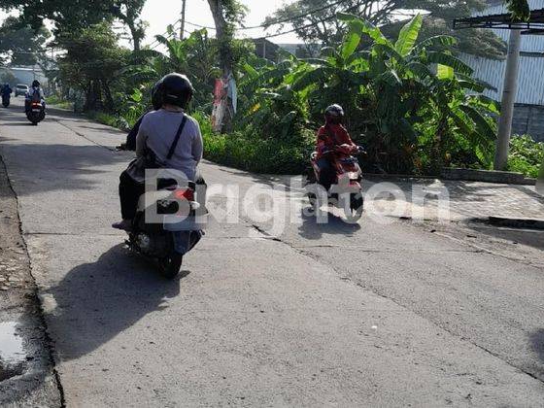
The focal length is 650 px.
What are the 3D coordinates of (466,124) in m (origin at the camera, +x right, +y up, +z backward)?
(4.75, 1.93, -15.77)

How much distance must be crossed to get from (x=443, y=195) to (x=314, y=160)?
3.94 meters

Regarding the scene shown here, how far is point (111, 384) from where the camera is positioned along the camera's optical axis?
3.70m

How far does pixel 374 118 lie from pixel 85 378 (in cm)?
1264

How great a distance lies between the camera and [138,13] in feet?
136

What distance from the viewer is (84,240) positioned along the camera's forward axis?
6.89m

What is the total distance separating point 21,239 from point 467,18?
33.0 ft

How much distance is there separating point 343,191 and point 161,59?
63.3 feet

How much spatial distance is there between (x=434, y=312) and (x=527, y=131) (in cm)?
2169

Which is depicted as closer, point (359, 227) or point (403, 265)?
point (403, 265)

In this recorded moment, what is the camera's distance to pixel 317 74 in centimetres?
1577

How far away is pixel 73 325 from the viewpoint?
15.0 ft

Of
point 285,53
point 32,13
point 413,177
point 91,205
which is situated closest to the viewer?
point 91,205

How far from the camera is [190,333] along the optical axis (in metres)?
4.54

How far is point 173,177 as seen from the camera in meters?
5.95

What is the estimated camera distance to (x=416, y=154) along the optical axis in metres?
15.7

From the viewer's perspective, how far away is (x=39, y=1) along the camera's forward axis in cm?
3792

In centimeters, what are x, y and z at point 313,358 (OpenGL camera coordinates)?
(27, -100, -420)

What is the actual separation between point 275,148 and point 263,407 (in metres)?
12.5

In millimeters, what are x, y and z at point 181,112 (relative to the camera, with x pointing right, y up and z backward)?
(-841, 852, -6107)

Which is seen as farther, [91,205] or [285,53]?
[285,53]

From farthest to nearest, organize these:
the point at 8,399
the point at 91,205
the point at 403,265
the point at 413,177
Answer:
the point at 413,177 > the point at 91,205 > the point at 403,265 > the point at 8,399

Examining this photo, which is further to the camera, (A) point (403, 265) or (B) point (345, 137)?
(B) point (345, 137)
